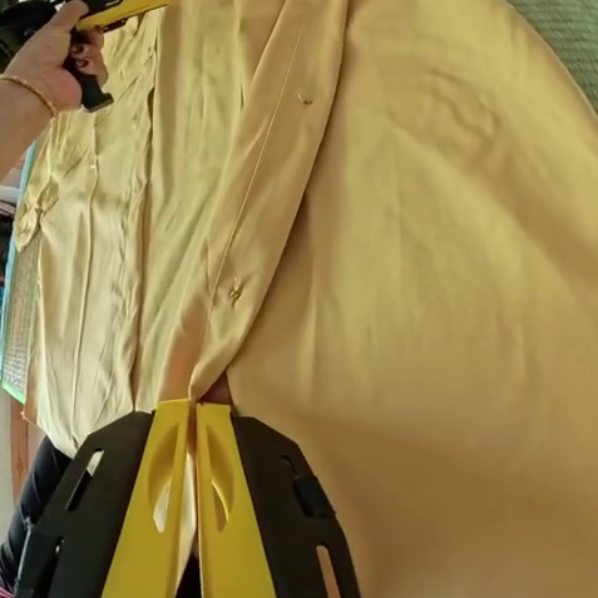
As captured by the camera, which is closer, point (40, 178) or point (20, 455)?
point (40, 178)

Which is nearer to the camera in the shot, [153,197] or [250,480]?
[250,480]

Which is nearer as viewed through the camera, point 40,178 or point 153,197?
point 153,197

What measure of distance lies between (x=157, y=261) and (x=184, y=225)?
3.7cm

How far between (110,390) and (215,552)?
24.0 cm

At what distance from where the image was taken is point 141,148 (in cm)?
31.8

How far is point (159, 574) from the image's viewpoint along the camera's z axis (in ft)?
0.16

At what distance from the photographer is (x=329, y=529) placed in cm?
7.0

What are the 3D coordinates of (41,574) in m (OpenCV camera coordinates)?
(-0.048, 0.052, 0.040)

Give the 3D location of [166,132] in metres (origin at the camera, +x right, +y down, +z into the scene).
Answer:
(-0.105, -0.155, 0.293)

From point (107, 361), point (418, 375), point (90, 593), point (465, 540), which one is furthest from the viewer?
point (107, 361)

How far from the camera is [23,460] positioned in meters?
1.97

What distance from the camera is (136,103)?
352mm

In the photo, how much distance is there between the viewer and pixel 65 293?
1.202ft

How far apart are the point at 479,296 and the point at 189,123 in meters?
0.25

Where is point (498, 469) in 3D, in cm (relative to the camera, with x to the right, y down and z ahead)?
(7.0, 4.9, 10.2)

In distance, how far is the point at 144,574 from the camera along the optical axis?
0.155 feet

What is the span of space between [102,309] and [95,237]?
102 mm

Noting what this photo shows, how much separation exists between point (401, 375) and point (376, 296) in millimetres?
33

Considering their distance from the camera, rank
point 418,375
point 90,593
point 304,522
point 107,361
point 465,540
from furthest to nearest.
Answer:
1. point 107,361
2. point 418,375
3. point 465,540
4. point 304,522
5. point 90,593

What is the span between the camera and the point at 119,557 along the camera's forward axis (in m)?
0.05

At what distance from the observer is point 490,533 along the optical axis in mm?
94

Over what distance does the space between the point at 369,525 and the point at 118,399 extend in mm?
214
